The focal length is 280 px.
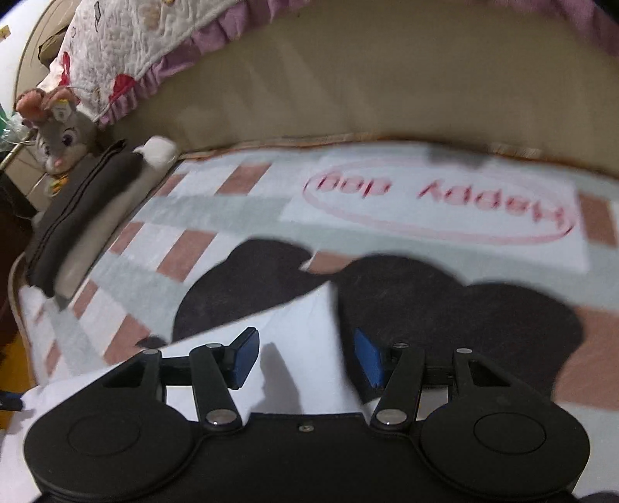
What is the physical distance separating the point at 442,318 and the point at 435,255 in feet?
0.171

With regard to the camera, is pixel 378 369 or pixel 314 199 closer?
pixel 378 369

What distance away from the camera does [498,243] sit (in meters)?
0.183

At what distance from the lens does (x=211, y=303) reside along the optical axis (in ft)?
0.832

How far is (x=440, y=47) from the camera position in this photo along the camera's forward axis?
0.633ft

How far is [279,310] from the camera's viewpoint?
0.213 m

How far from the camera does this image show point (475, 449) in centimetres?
4.2

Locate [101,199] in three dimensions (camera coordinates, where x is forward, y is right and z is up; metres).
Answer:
(0.410, -0.369, 0.121)

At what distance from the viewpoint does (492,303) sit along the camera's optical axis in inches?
6.32

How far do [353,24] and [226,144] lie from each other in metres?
0.330

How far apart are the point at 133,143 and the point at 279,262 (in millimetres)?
654

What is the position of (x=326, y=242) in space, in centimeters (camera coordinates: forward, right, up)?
(24.6, 1.7, 2.1)

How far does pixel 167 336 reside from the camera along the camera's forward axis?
0.249 m

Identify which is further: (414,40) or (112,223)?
(112,223)

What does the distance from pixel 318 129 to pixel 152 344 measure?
33.6 cm

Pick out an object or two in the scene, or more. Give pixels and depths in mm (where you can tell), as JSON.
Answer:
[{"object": "quilted cover", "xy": [128, 47]}, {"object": "stuffed rabbit", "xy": [58, 132]}, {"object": "beige headboard", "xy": [348, 85], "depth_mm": 285}]

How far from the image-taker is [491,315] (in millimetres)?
156

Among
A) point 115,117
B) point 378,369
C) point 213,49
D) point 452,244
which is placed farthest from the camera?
point 115,117
